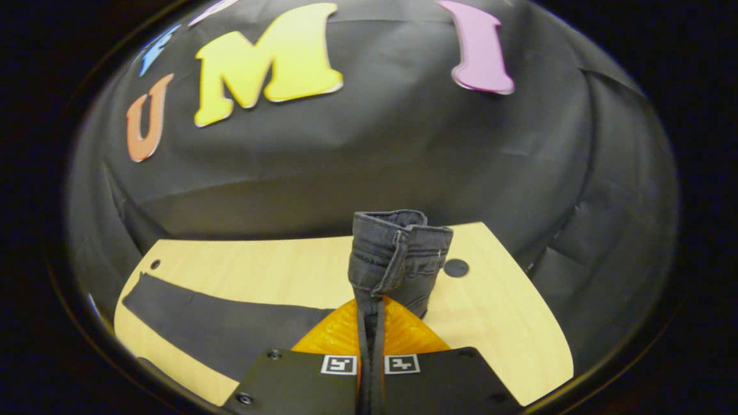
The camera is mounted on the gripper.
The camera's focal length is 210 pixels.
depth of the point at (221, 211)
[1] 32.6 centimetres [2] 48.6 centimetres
[2]
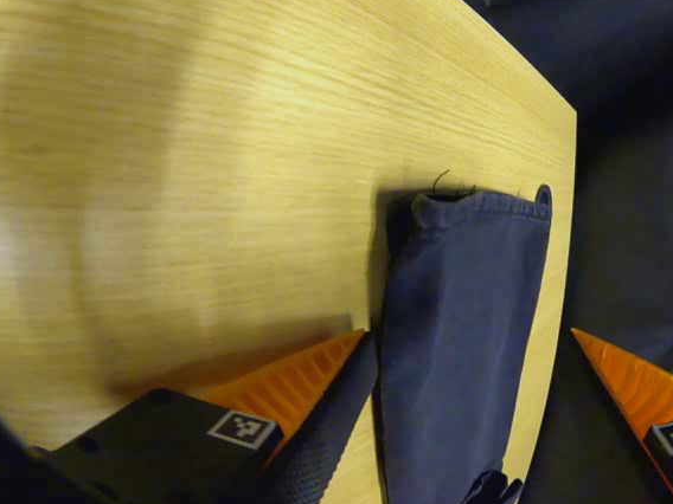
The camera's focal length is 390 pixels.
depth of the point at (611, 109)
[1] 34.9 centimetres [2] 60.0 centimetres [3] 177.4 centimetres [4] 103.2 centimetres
[1]
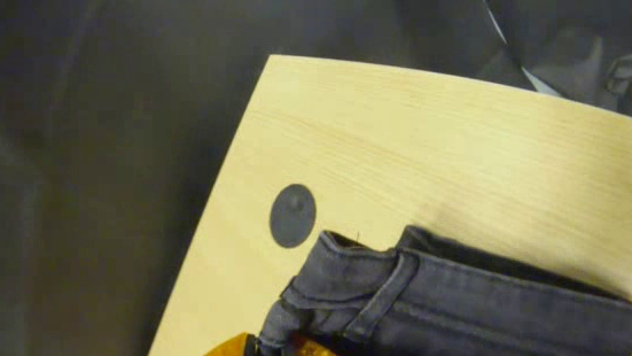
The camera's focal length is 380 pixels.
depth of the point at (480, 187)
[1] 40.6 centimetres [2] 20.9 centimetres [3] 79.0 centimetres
[2]
